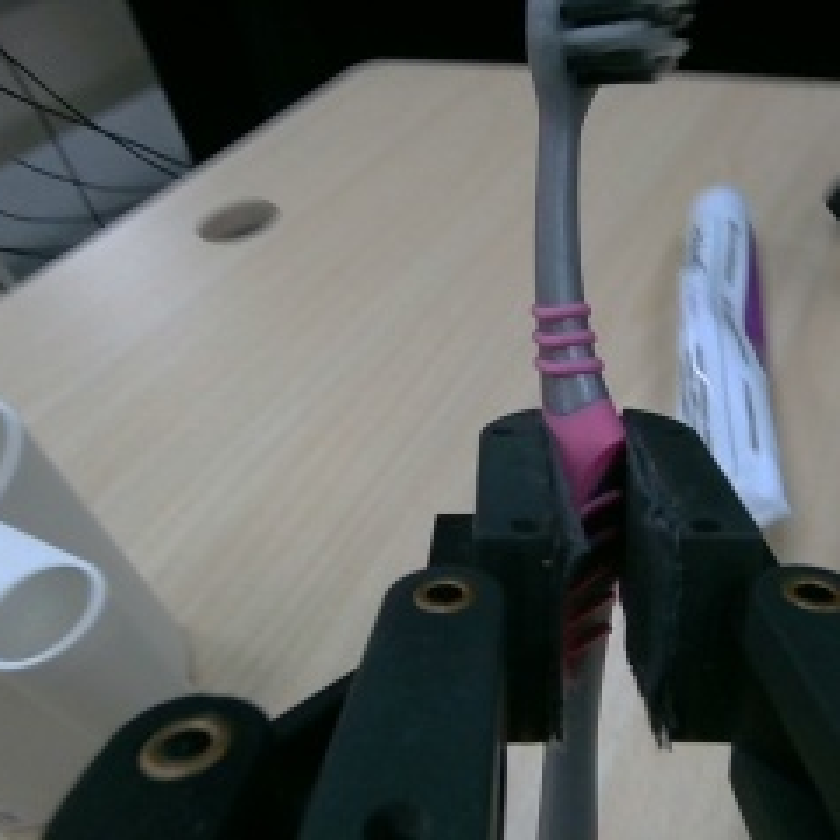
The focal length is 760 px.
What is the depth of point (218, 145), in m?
1.511
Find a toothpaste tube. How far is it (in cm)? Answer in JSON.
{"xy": [726, 411], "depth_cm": 24.7}
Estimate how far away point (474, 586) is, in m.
0.071
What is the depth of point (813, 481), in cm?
25.8
